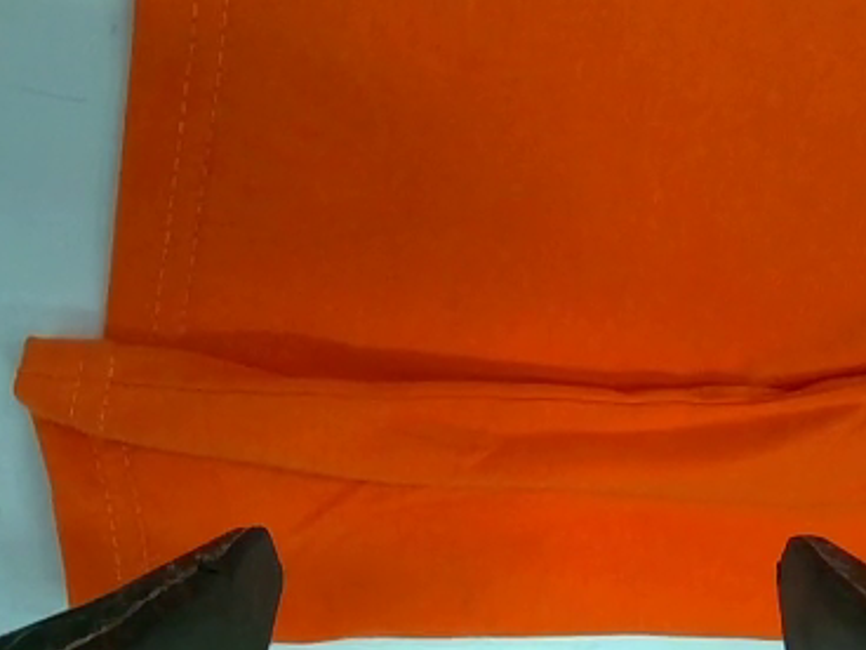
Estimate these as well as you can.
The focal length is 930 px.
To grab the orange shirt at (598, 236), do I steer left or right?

right

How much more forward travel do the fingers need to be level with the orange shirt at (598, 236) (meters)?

0.11 metres

